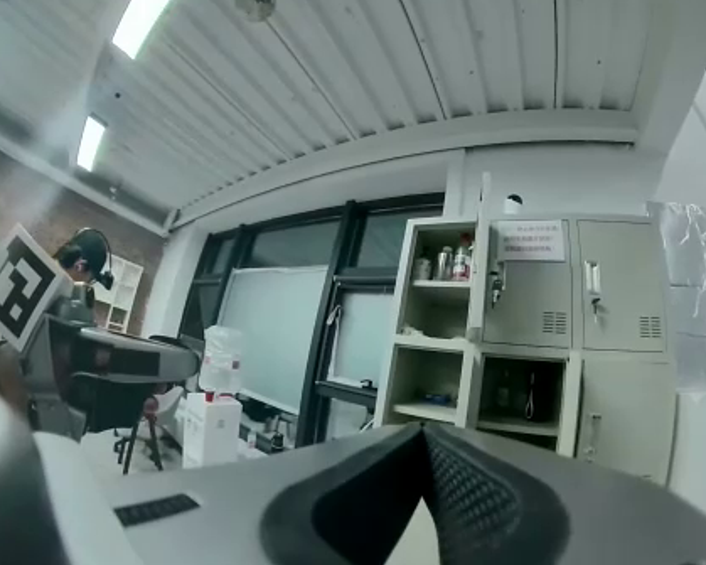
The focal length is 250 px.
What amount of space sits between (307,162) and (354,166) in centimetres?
53.8

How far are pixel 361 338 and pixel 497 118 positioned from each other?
1.757m

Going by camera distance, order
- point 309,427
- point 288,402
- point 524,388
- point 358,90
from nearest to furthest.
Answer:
point 524,388
point 358,90
point 309,427
point 288,402

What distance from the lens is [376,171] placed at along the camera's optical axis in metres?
1.855

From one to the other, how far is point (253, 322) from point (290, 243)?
0.887 m

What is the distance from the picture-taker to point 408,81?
1365 mm

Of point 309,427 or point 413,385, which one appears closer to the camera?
point 413,385

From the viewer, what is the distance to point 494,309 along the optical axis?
2.217ft

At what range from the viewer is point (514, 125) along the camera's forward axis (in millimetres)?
1222

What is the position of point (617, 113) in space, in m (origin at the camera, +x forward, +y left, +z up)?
(0.853, -1.478, 1.092)

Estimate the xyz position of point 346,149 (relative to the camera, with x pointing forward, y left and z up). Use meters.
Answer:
(2.001, 0.091, 1.074)

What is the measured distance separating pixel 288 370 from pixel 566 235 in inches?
83.81

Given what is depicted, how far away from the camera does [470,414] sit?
623 mm

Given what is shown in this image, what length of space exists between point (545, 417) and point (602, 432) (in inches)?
8.99

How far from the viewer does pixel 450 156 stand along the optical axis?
4.982ft

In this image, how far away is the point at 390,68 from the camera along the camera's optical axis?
1309mm

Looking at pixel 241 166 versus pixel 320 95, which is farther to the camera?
pixel 241 166

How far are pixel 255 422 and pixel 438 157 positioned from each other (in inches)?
114.83

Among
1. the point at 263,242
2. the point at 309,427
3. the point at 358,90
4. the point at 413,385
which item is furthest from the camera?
the point at 263,242

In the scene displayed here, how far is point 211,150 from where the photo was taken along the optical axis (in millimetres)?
2452

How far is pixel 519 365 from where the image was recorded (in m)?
0.845

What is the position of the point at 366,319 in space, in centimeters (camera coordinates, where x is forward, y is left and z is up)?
(185.8, -9.3, -26.9)

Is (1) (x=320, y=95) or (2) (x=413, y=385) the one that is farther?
(1) (x=320, y=95)
